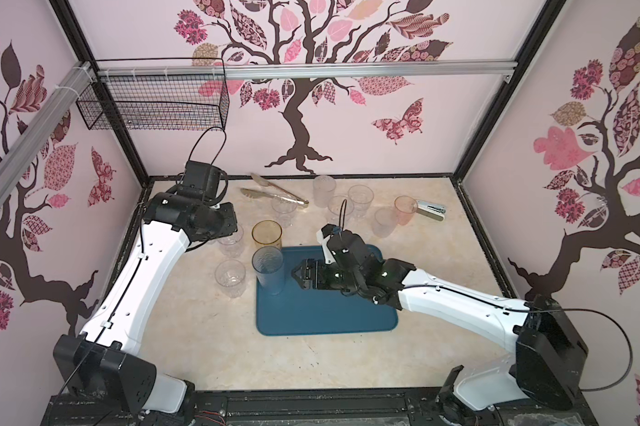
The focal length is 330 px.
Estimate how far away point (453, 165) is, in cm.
125.5
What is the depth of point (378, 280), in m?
0.596
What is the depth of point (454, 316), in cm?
51.3
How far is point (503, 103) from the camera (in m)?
1.009
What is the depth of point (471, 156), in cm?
117.4
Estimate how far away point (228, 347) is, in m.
0.856
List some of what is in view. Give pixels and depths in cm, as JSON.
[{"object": "amber yellow tall glass", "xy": [265, 232], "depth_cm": 91.9}, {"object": "grey blue plastic cup", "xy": [267, 261], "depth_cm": 91.0}, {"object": "clear glass back tall", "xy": [324, 186], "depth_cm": 111.9}, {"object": "metal serving tongs", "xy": [254, 194], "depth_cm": 116.9}, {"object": "black wire mesh basket", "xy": [192, 102], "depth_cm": 81.1}, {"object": "clear glass", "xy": [285, 210], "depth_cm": 112.0}]
